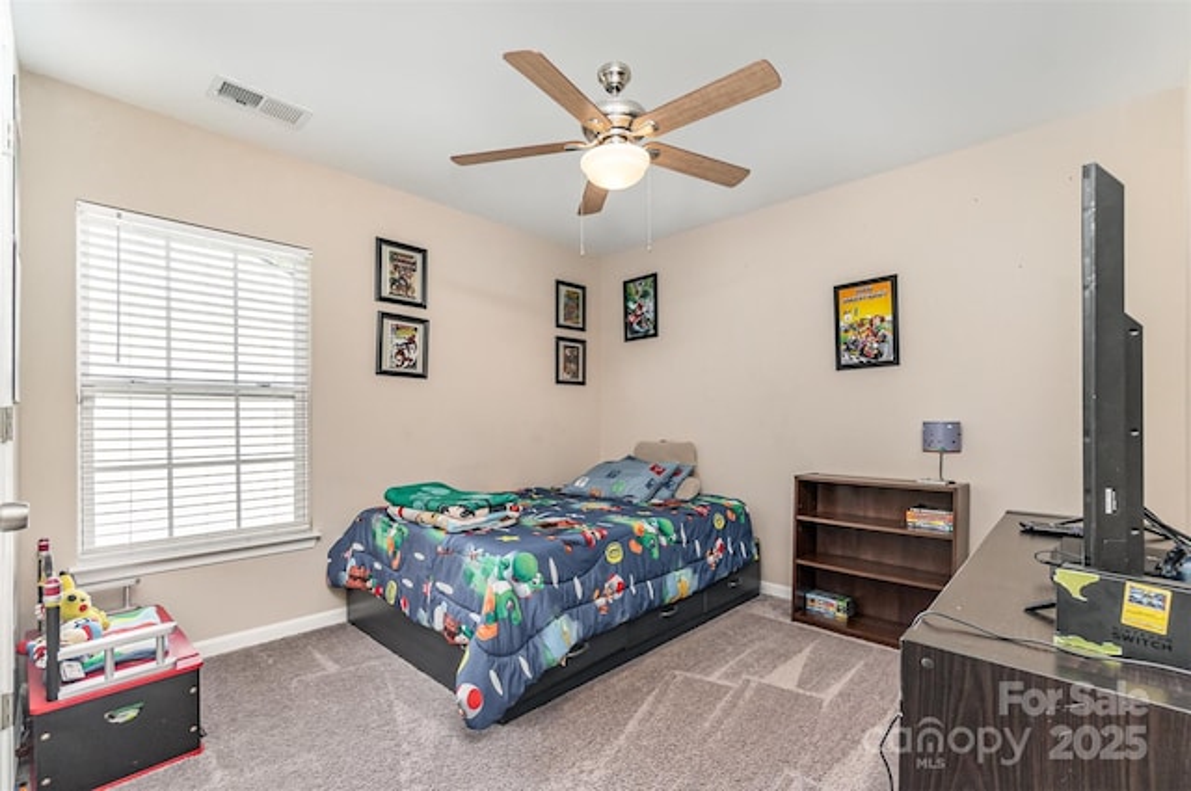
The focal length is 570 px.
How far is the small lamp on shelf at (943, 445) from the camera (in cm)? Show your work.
Endpoints: (941, 420), (942, 481)
Actual size ≈ 30.7 cm
Apparent size = √((942 - 941)² + (481 - 420)²) = 61 px
Distance from the camera = focal length × actual size / apparent size = 570 × 30.7 / 61 = 286.9 cm
